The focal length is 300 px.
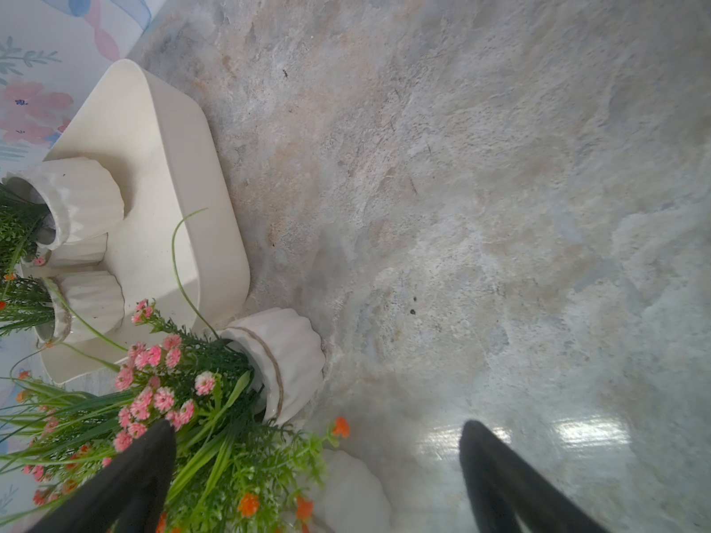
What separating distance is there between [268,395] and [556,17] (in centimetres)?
31.4

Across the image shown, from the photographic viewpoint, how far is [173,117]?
10.71 inches

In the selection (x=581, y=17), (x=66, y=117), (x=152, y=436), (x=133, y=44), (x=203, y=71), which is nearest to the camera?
(x=152, y=436)

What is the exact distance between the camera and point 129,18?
0.327m

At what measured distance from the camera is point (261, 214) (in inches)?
12.28

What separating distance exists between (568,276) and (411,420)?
159mm

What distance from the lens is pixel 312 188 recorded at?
28.7 cm

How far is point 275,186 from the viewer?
0.303m

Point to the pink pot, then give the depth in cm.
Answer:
(283,360), 24.0 cm

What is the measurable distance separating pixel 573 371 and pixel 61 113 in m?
0.664

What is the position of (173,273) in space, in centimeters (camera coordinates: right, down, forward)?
(-23.7, 0.9, 36.4)

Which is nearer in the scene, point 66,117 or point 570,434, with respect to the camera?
point 570,434

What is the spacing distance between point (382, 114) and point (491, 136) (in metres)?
0.087

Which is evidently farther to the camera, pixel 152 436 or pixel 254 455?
pixel 254 455

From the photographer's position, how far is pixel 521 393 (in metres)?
0.235

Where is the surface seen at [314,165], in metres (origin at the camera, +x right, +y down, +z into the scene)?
(-0.041, -0.091, 0.285)

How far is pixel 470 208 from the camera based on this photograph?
0.239 m

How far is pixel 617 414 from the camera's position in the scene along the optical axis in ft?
0.709
